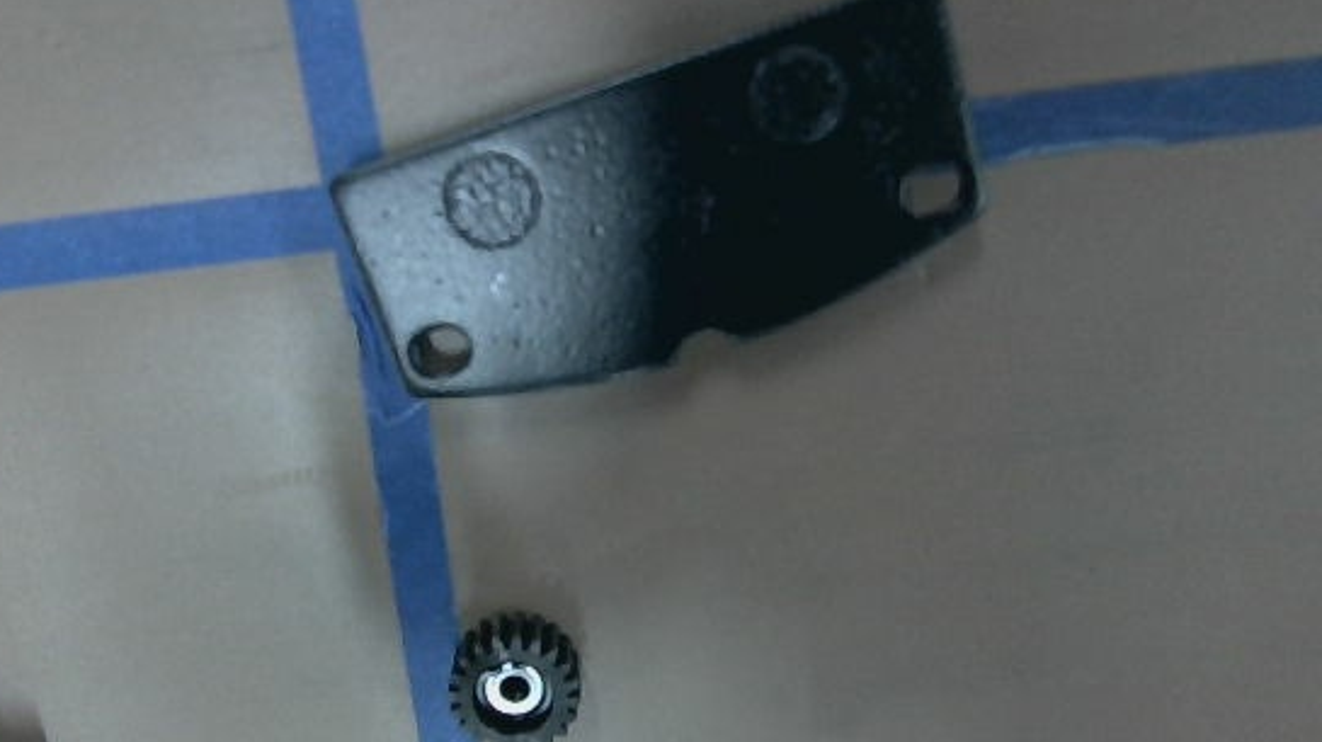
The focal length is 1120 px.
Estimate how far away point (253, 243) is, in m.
0.174
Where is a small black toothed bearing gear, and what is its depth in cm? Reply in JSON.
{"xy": [515, 682], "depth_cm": 18.7}
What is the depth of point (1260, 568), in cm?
18.7
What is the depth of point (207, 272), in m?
0.176
